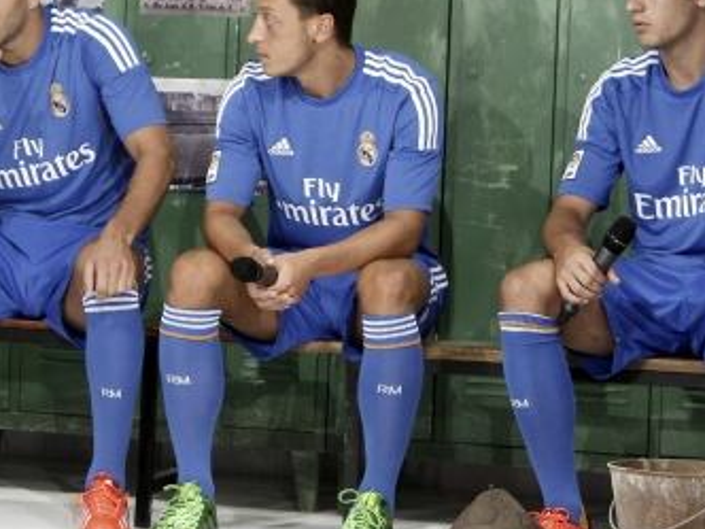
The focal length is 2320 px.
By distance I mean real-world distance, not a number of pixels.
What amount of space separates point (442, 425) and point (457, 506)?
0.20 metres

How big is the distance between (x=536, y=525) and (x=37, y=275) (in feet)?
4.41

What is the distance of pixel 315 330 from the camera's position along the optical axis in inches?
187

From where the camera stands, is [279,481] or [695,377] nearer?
[695,377]

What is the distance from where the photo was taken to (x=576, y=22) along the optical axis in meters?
5.34

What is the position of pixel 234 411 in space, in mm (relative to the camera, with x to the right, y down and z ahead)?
(-279, 347, 5509)

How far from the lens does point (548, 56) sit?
17.5ft

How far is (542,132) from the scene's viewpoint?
5.36 meters

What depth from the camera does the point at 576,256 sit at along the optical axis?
441 centimetres

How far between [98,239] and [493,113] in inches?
43.0

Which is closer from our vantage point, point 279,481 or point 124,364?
point 124,364

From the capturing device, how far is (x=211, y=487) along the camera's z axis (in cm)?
460

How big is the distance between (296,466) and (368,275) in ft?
3.07

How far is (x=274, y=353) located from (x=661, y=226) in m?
0.83

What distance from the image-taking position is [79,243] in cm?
489

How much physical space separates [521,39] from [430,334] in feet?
2.65

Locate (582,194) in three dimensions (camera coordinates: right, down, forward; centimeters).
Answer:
(47, -14, 475)

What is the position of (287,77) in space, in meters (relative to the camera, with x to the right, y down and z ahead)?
(-0.13, -0.39, 4.79)

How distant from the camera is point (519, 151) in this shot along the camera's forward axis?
5.37 meters

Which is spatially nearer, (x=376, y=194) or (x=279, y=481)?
(x=376, y=194)

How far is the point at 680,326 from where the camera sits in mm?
4574
